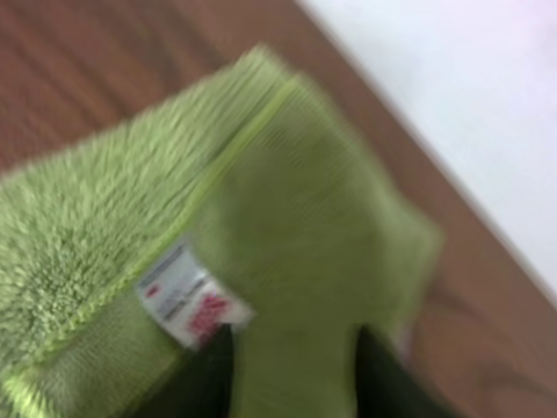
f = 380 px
Along the approach direction, how far must the gripper still advance to reach the green cloth at (239, 167)?
~11.5 cm.
Do I correct left or right to get aligned with the green cloth at (239, 167)?
Left.
